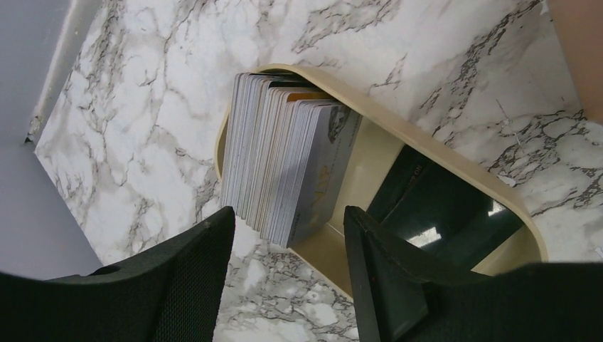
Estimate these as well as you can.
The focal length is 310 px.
Input: I'd like the distance from the camera to point x=422, y=106. Give it in millimetres. Reply in plain English.
Output: It's roughly 179 millimeters from the lens.
Input: Distance of the tan tray @ x=427, y=142 from the lens? Give it in millimetres. Reply in plain English.
Output: Looks like 157 millimeters.
Input: Checking: how far is the credit cards @ x=284, y=164 from my camera right now? Give it in millimetres. Reply in plain English.
Output: Close to 163 millimeters.
Input: Checking: how far is point x=463, y=153 from my camera right now? Give it in millimetres. Reply in plain English.
Output: Roughly 176 millimeters.
